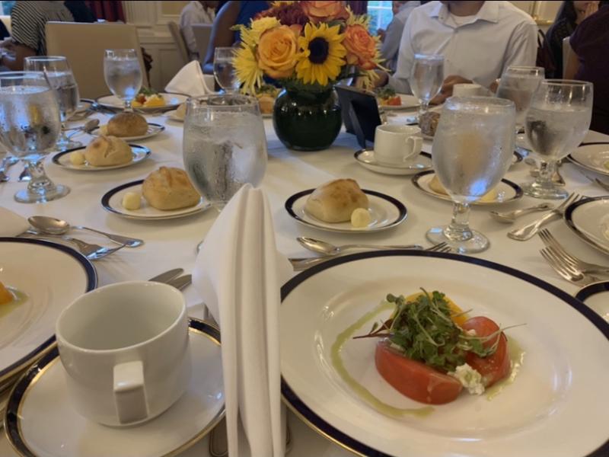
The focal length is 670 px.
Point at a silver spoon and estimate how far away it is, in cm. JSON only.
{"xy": [340, 250], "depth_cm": 70.1}
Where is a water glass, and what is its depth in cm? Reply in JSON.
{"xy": [470, 161], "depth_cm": 69.5}
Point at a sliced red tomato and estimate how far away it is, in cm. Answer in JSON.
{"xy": [415, 377], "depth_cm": 50.4}
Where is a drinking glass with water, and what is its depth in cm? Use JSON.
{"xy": [224, 145], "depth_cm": 67.2}
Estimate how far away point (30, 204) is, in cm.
82.6
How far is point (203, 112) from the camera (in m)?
0.672
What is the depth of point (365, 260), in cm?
64.2
